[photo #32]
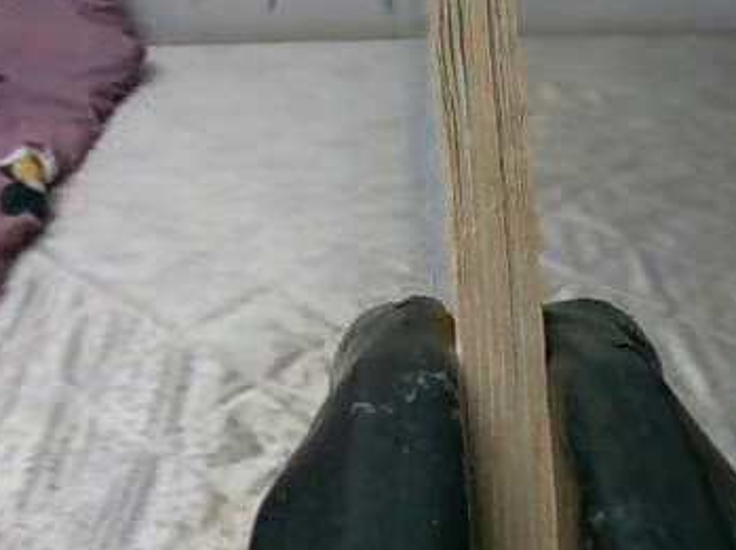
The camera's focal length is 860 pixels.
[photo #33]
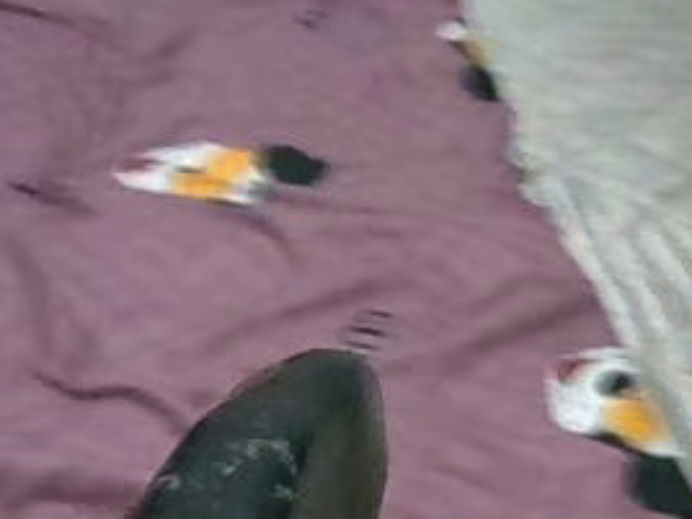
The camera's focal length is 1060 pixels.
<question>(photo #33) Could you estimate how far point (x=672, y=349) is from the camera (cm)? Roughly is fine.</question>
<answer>67cm</answer>
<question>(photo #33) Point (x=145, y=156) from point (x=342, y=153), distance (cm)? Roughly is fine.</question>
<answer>14cm</answer>
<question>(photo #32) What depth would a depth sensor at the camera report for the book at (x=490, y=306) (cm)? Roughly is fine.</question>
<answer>8cm</answer>
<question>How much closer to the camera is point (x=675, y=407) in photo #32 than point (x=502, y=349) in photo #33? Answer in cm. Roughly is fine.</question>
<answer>55cm</answer>
